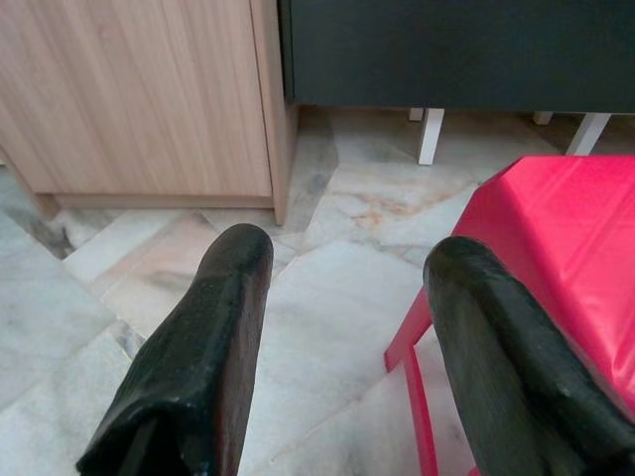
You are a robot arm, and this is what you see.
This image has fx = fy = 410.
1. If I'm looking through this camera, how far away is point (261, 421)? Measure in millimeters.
635 millimeters
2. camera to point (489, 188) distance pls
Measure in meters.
0.372 meters
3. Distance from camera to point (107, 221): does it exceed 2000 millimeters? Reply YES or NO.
NO
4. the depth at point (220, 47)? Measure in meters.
0.645 meters
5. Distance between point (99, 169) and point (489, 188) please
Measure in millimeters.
775 millimeters
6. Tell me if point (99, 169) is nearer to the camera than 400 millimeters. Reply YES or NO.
NO
